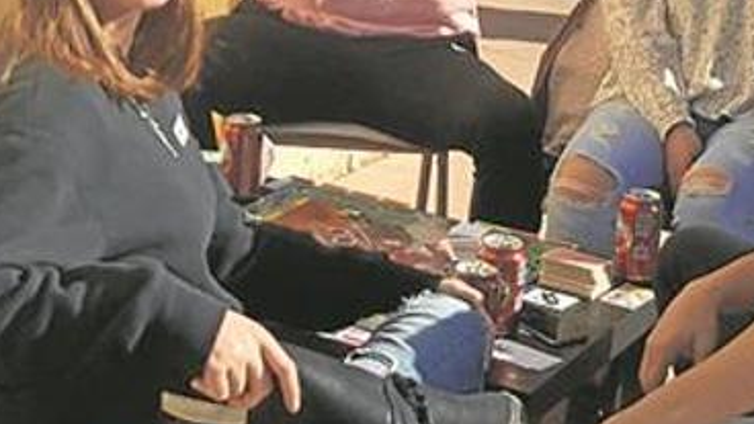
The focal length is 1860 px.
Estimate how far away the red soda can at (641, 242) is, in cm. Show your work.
Edge pixels: (644, 188), (634, 284)
Physical size ≈ 15.0 cm
Apparent size = √((644 - 634)² + (284 - 188)²) = 97 px
Depth = focal length · physical size / apparent size = 1860 · 15.0 / 97 = 287.6 cm
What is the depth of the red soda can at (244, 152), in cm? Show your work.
Edge pixels: (245, 113), (243, 200)
Physical size ≈ 15.0 cm
Apparent size = √((245 - 243)² + (200 - 113)²) = 87 px
Depth = focal length · physical size / apparent size = 1860 · 15.0 / 87 = 320.7 cm
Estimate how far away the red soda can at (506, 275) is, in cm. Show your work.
Edge pixels: (491, 231), (510, 329)
Physical size ≈ 14.7 cm
Apparent size = √((510 - 491)² + (329 - 231)²) = 100 px
Depth = focal length · physical size / apparent size = 1860 · 14.7 / 100 = 273.4 cm
